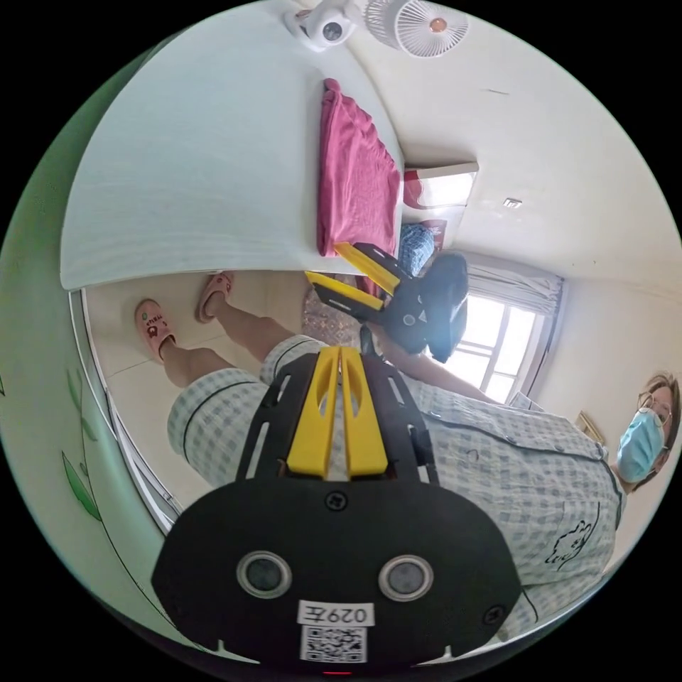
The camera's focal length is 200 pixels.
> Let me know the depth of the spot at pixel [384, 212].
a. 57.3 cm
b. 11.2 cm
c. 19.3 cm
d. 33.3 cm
a
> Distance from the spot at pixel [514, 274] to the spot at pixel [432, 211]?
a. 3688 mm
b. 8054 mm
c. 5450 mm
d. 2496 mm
d
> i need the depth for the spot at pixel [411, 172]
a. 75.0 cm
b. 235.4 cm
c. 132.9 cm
a
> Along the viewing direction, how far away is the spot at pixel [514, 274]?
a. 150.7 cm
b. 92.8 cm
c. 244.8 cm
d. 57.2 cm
c
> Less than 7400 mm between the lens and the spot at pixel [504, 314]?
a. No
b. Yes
b
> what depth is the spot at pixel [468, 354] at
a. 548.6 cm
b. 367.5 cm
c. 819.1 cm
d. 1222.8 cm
b
